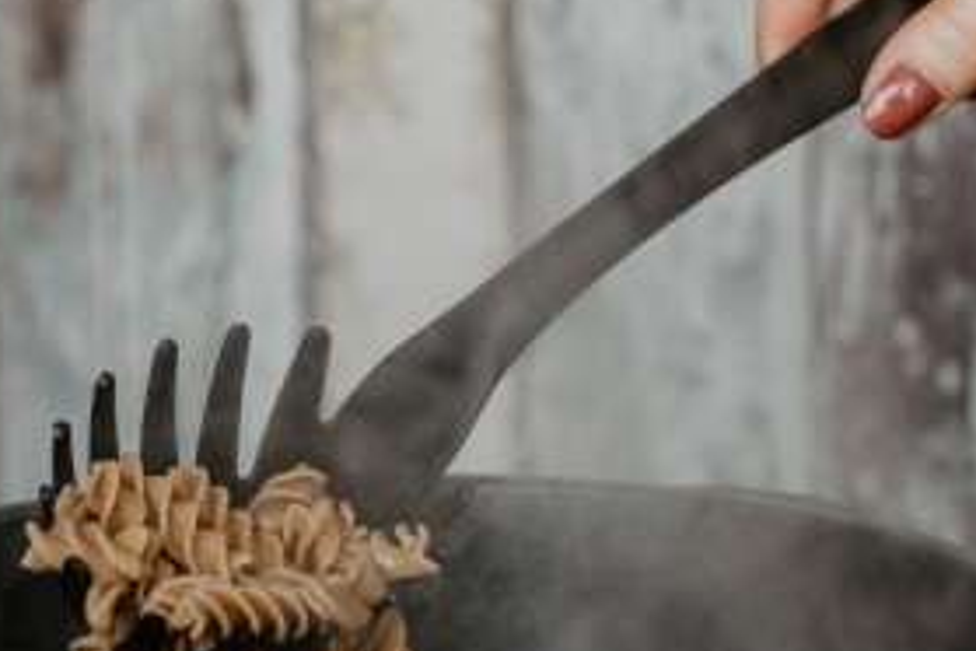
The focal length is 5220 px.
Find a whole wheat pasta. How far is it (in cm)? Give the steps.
Location: (225, 600)
Edge pixels: (29, 568), (432, 575)
Apparent size = √((432 − 29)² + (575 − 568)²) = 403 px
Real size ≈ 8.4 cm
Depth = focal length × real size ÷ apparent size = 5220 × 8.4 ÷ 403 = 108.8 cm
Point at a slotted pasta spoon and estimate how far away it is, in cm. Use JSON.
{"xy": [515, 295], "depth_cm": 114.7}
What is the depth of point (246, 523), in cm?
110.7
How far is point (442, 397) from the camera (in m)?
1.153
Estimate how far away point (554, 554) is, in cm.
115.9
